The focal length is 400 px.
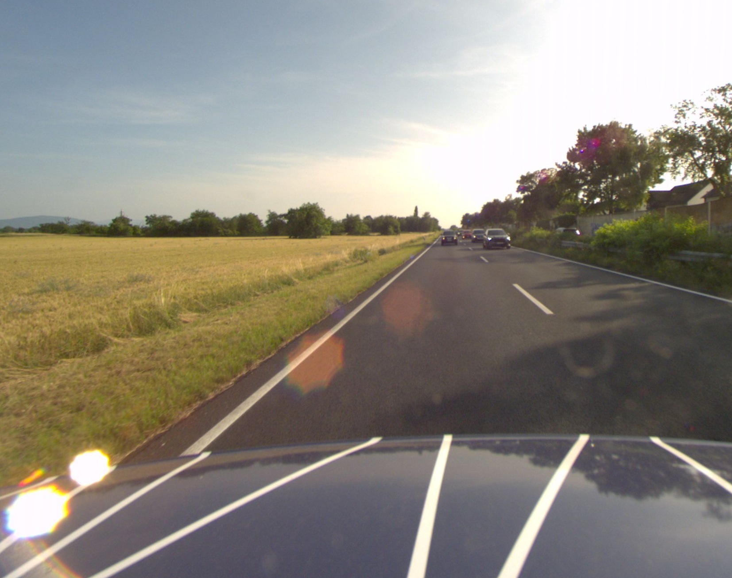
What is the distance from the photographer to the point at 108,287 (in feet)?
55.9

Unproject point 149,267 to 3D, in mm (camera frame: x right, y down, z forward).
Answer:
(-12402, -1563, 27359)

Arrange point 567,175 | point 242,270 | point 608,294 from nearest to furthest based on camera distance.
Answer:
1. point 608,294
2. point 242,270
3. point 567,175

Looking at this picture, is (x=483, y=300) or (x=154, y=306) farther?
(x=154, y=306)

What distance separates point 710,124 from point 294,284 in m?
32.8

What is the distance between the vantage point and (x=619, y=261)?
1413cm

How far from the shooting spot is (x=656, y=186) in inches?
2061

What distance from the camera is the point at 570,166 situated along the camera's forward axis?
2124 inches

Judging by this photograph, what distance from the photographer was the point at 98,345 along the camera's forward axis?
9879mm

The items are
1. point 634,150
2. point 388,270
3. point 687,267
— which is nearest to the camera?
point 687,267

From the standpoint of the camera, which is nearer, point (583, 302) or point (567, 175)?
point (583, 302)

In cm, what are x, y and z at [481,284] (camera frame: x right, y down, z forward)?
(356, -13, 1185)

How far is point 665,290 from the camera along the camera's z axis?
8.82 metres

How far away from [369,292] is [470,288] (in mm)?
2834

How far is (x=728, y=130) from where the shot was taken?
81.6ft

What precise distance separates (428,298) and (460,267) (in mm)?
7483

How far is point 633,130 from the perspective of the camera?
4937 centimetres

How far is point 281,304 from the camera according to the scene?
34.6ft

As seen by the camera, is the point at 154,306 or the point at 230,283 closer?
the point at 154,306

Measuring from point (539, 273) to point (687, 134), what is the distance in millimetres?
25966

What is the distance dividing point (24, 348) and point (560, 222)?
6691 cm

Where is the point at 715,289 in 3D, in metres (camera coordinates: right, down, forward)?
(8.27, 0.10, 8.16)

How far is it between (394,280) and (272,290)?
218 inches
